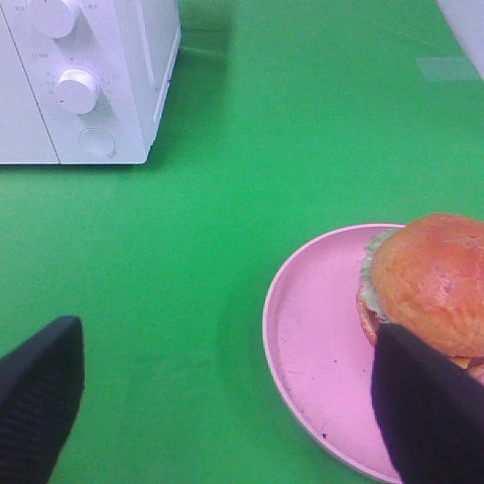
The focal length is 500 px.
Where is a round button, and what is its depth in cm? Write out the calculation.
Pixel: (54, 17)
Edge pixels: (28, 19), (77, 19)
Size in the image = 77 − 28 = 49 px
True size ≈ 3.8 cm
Distance from the camera = focal length × true size ÷ size in the image = 500 × 3.8 ÷ 49 = 38.8 cm
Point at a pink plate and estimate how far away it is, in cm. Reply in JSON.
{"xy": [319, 350], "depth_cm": 39.0}
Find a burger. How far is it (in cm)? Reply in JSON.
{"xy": [445, 276], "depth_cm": 31.7}
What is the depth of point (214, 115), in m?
0.601
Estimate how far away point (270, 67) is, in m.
0.665
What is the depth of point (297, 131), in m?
0.575
